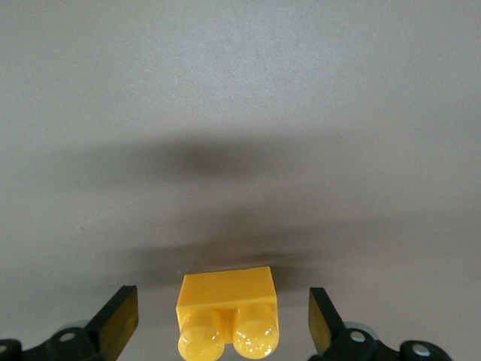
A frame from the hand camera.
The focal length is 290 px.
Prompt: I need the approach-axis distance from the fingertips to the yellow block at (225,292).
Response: 20 millimeters in the pointing direction.

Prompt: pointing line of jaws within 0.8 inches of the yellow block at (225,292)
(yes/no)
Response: Yes.

